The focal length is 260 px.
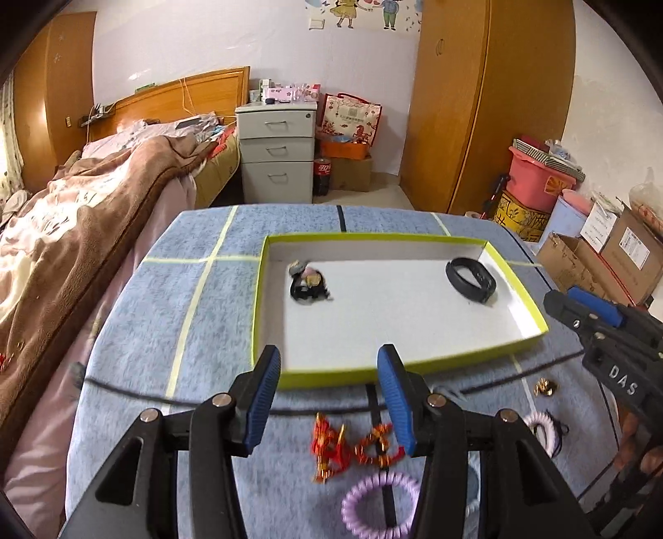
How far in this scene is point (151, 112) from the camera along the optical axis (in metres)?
1.115

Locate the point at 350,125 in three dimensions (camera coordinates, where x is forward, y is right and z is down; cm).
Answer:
(129.7, 13.5, -94.6)

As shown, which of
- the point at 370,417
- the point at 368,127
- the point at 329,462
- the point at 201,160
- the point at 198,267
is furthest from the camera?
the point at 368,127

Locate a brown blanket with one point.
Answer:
(83, 216)

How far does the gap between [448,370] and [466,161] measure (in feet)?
3.239

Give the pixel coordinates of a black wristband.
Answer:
[470,279]

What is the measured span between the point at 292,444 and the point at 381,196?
5.264ft

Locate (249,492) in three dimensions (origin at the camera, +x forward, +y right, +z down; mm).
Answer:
(116, -49, 131)

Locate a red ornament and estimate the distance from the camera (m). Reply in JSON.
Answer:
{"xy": [339, 454], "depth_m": 0.128}

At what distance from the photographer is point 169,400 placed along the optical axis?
151 mm

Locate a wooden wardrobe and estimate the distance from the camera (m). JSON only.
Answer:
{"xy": [489, 104], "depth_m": 0.643}

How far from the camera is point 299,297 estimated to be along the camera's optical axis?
232mm

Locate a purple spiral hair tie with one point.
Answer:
(379, 504)

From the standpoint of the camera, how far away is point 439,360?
163 millimetres

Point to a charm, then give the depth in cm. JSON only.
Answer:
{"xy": [309, 284], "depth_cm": 23.4}

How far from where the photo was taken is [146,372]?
0.534 ft

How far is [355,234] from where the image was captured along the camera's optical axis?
26.3 cm

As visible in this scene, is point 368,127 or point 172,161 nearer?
point 172,161

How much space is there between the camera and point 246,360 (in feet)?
0.610

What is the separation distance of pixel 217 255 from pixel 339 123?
4.551 feet

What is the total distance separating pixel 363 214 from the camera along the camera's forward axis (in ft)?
1.149

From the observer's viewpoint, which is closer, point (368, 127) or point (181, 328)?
point (181, 328)

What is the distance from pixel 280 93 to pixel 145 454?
1.593 m
